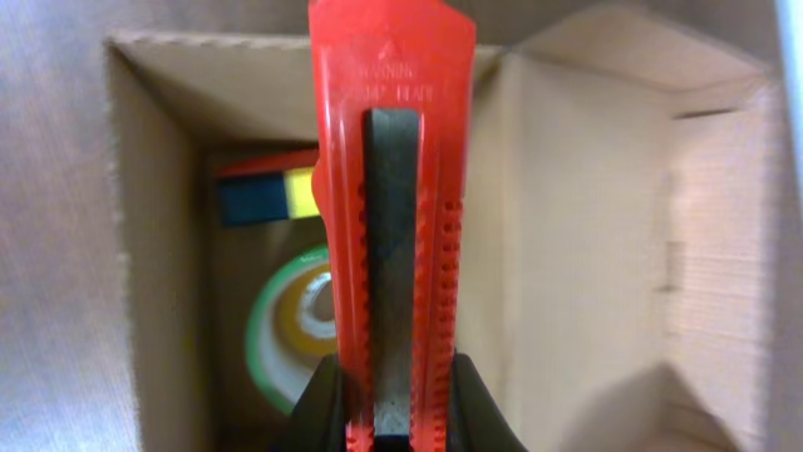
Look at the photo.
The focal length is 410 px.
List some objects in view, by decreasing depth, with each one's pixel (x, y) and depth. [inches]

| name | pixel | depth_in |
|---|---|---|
| green tape roll | [277, 377] | 8.2 |
| blue and yellow box | [274, 187] | 8.2 |
| open cardboard box | [619, 222] | 7.7 |

